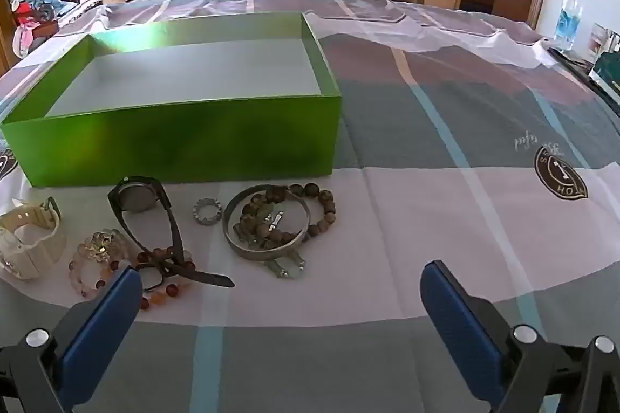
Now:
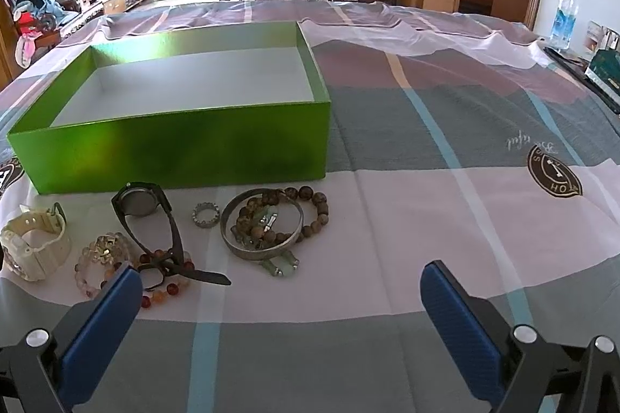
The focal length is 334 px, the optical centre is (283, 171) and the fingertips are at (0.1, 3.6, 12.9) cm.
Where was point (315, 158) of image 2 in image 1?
[323, 153]
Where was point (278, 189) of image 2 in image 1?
[284, 186]
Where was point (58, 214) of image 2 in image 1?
[52, 208]
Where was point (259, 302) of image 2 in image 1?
[264, 305]
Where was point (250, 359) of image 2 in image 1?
[255, 364]
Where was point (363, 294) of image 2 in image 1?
[373, 297]
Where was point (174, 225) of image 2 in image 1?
[173, 222]
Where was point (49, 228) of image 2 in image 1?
[43, 223]
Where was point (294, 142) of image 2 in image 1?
[301, 137]
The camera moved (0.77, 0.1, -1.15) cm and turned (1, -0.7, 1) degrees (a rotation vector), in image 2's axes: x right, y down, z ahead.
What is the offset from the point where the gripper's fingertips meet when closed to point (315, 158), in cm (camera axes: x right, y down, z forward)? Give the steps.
Same point in image 1: (323, 153)
Lens distortion: small
Corrected for the turn = (323, 153) rotated by (-1, 0.7, -1) degrees = (327, 158)
Parallax in x = 327 - 315 = 12 px
Pixels from centre = 327 - 283 = 44 px
Depth = (focal length * move right - pixels from centre * move ahead) / parallax = (334 * 0.77 - 44 * (-1.15)) / 12 = (257.18 - (-50.6)) / 12 = 307.78 / 12 = 25.6 cm
Right of the camera = (x - centre x) * depth / focal length = (315 - 283) * 25.6 / 334 = 2.5 cm
Down from the camera = (y - centre y) * depth / focal length = (158 - 171) * 25.6 / 334 = -1.0 cm
Offset = (right, down, depth) - fingertips = (2.5, -1.0, 25.6) - (0.1, 3.6, 12.9) = (2.4, -4.6, 12.7) cm
If I closed now, would that point be between the fingertips? no
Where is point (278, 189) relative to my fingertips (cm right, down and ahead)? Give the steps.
Same point in image 1: (284, 186)
Lens distortion: small
Corrected for the turn = (284, 186) rotated by (-1, 0.7, -1) degrees = (288, 192)
Parallax in x = 288 - 278 = 10 px
Pixels from centre = 288 - 283 = 5 px
Depth = (focal length * move right - pixels from centre * move ahead) / parallax = (334 * 0.77 - 5 * (-1.15)) / 10 = (257.18 - (-5.75)) / 10 = 262.93 / 10 = 26.3 cm
Right of the camera = (x - centre x) * depth / focal length = (278 - 283) * 26.3 / 334 = -0.4 cm
Down from the camera = (y - centre y) * depth / focal length = (189 - 171) * 26.3 / 334 = 1.4 cm
Offset = (right, down, depth) - fingertips = (-0.4, 1.4, 26.3) - (0.1, 3.6, 12.9) = (-0.5, -2.2, 13.4) cm
If I closed now, would that point be between the fingertips? no
